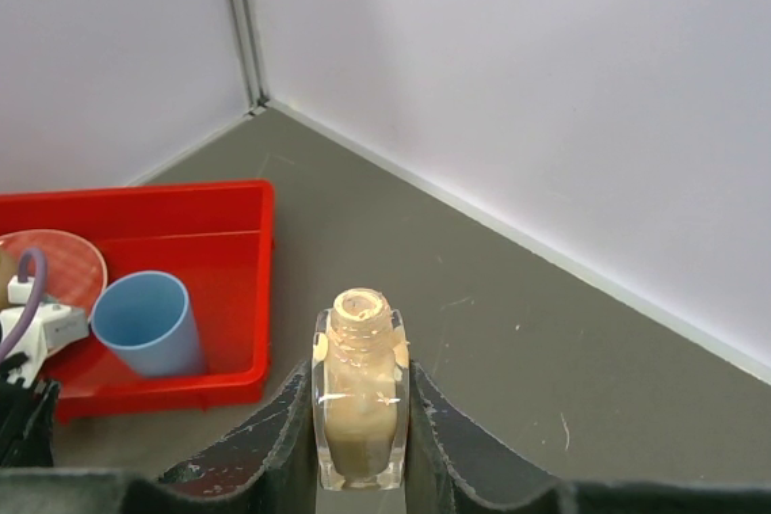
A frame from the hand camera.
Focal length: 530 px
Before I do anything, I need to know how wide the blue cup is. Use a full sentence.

For the blue cup, the width is 3.3 in.

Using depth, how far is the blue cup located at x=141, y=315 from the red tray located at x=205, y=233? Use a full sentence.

Measured in 3D, the distance from the blue cup located at x=141, y=315 to the red tray located at x=205, y=233 is 8.5 in.

